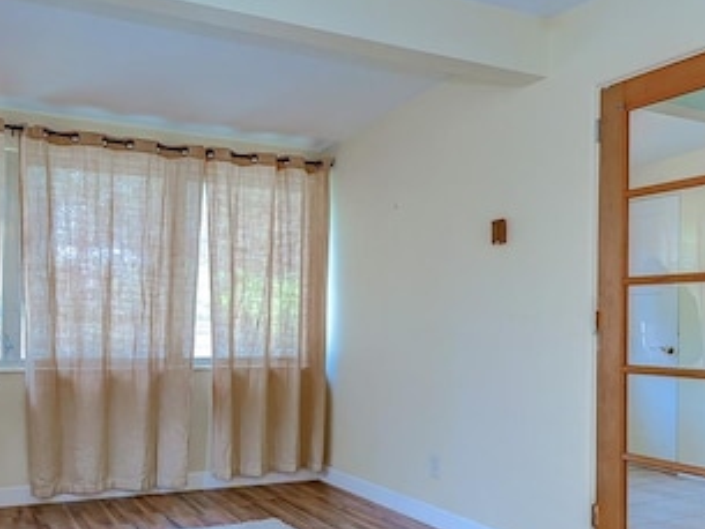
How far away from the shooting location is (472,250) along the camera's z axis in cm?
371

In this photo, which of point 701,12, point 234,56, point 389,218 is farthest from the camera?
point 389,218

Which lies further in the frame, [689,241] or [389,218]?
[389,218]

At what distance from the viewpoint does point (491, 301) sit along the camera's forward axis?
3567 millimetres

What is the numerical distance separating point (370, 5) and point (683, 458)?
7.37 ft

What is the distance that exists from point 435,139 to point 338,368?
1.77 metres

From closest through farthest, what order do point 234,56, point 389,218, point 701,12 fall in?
point 701,12 < point 234,56 < point 389,218

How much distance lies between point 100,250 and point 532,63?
8.73 feet

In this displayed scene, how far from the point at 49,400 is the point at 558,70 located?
11.0 ft

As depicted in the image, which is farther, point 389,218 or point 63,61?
point 389,218

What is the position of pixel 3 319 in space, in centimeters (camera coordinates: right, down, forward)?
(-223, 35, 381)

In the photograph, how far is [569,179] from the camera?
3.23 metres

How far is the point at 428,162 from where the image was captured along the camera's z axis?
4082 millimetres

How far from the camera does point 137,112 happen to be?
158 inches

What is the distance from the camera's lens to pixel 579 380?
3.12 metres

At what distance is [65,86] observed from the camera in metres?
3.59

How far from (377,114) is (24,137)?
2.28 m

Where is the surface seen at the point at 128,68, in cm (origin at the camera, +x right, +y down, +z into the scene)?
(-123, -106, 343)

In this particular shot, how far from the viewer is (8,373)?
3726 millimetres

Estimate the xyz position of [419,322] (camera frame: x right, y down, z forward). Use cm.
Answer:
(37, 36, 404)

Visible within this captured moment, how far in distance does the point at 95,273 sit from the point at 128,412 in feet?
3.06

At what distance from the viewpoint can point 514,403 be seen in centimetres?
340
